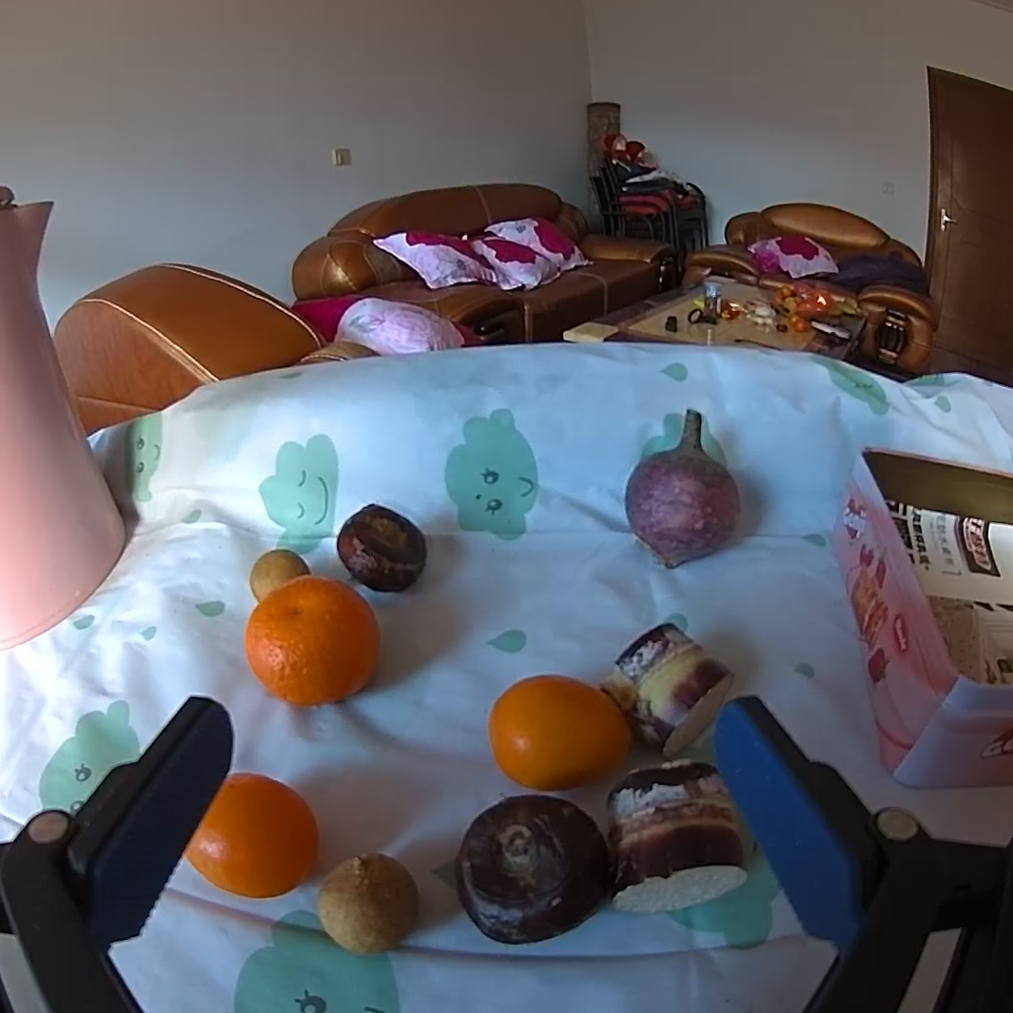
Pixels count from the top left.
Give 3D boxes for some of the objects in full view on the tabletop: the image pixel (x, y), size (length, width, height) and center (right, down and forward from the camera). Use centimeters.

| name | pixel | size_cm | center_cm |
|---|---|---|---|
| orange fruit | [312, 640] | [3.9, 3.7, 3.2] | [-6.4, 5.0, 18.4] |

